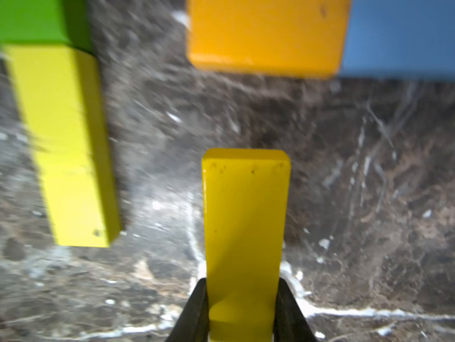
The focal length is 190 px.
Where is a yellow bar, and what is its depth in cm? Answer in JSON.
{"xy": [245, 176], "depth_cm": 6.5}
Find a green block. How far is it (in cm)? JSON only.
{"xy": [65, 26], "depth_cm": 7.6}
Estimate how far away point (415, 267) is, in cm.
11.2
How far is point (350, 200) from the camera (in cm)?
10.3
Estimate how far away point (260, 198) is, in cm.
6.8
